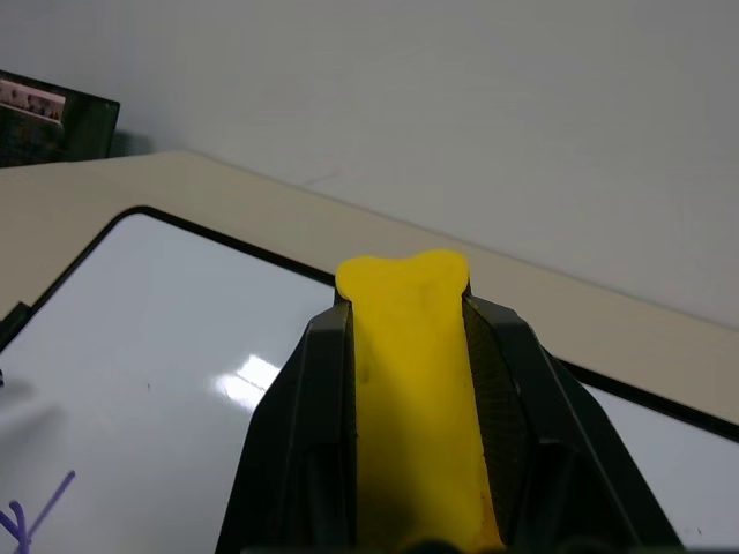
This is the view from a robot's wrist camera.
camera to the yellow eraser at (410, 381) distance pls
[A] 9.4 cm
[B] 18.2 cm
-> A
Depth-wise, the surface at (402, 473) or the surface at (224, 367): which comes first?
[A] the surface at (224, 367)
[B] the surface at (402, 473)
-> B
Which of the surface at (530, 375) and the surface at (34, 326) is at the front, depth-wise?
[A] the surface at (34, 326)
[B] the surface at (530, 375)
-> B
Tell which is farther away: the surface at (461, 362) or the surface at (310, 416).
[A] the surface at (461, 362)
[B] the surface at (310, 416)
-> A
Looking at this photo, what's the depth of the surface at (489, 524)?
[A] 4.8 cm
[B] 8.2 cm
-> B
